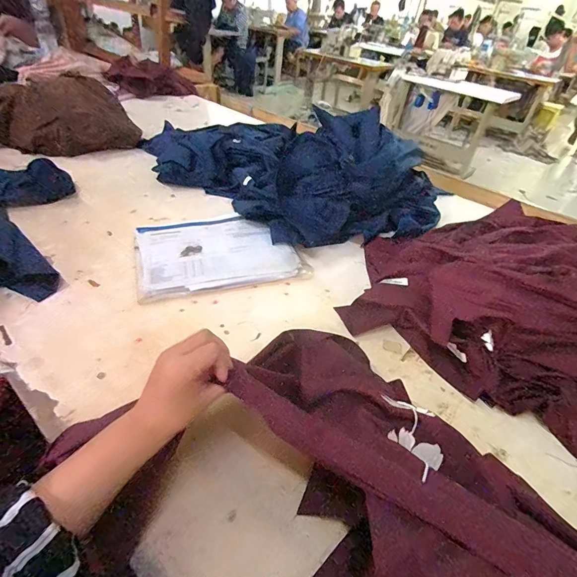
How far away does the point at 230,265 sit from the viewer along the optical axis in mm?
702

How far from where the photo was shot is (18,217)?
0.79 m

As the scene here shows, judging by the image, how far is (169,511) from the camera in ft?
1.24

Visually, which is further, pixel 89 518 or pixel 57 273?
pixel 57 273

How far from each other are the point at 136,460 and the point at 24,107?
1112mm

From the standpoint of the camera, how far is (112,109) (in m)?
1.14

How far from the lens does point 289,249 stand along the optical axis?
76.7cm

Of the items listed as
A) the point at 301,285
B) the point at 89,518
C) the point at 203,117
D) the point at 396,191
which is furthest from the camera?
the point at 203,117

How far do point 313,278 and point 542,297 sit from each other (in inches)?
15.18

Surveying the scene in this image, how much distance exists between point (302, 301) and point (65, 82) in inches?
39.12

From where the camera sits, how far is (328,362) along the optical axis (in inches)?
20.96

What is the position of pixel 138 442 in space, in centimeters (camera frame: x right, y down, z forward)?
(-14.3, 14.7, 34.0)

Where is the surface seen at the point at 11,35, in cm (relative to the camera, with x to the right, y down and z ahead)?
(-138.5, -126.6, 178.8)

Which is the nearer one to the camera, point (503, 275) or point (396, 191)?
point (503, 275)

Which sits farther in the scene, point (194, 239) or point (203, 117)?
point (203, 117)

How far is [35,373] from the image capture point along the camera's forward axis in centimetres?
49.8

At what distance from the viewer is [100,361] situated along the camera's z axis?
52.6 cm

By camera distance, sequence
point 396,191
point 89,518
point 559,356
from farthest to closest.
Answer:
point 396,191, point 559,356, point 89,518

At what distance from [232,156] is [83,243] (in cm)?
48.7

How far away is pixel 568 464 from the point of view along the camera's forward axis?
46.7cm

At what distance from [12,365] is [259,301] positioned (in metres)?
0.38

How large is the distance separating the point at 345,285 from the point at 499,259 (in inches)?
11.08

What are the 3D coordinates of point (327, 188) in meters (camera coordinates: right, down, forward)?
(0.090, -0.229, 0.817)
